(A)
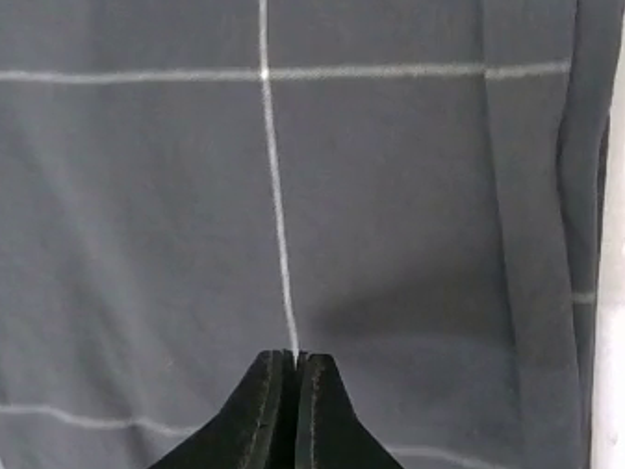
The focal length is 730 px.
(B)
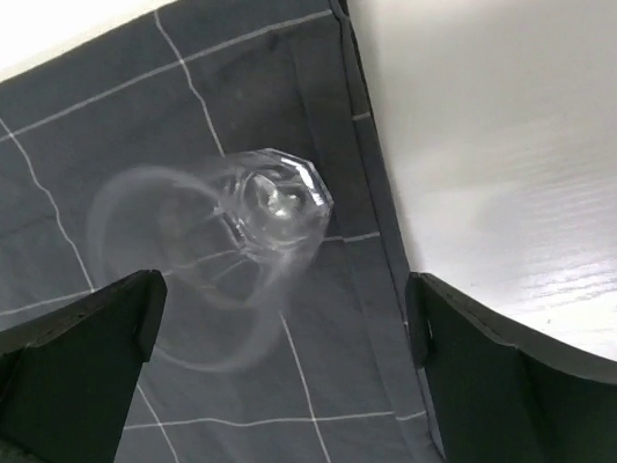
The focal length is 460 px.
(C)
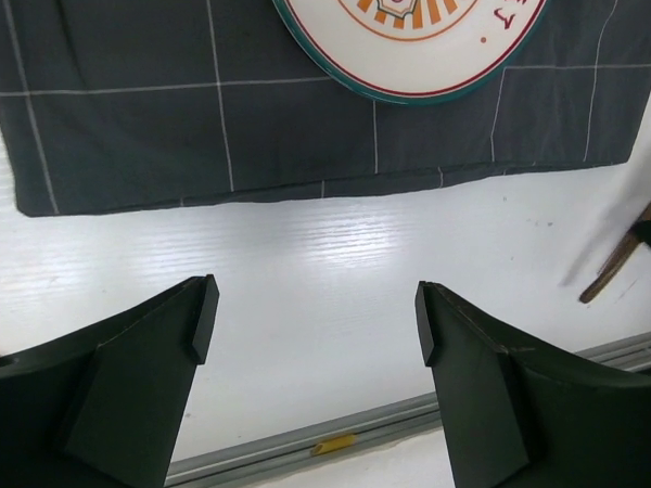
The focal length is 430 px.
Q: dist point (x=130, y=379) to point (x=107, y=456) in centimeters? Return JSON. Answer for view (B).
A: {"result_cm": 2.1}
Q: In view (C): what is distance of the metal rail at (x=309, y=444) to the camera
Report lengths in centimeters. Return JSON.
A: {"result_cm": 38.9}
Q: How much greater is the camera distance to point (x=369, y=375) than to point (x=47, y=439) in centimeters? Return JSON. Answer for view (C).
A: {"result_cm": 31.3}
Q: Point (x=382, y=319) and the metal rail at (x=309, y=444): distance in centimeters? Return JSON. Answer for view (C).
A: {"result_cm": 13.8}
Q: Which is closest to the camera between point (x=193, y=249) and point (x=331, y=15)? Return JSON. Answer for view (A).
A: {"result": "point (x=331, y=15)"}
